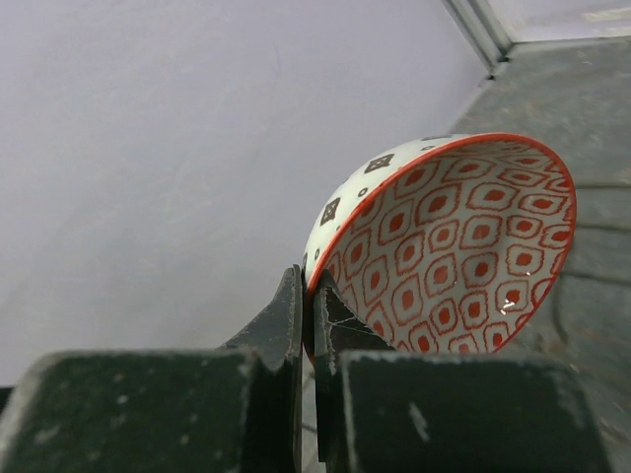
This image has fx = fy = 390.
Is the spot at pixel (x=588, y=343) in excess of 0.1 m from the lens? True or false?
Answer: True.
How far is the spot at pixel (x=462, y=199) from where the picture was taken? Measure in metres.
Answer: Roughly 0.161 m.
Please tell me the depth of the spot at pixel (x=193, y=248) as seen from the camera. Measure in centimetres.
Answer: 50.4 cm, roughly.
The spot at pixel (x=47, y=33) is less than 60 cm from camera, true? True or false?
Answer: True.
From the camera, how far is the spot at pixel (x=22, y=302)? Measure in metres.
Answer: 0.463 m or so.
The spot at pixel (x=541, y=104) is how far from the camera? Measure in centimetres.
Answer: 37.2 cm or so.
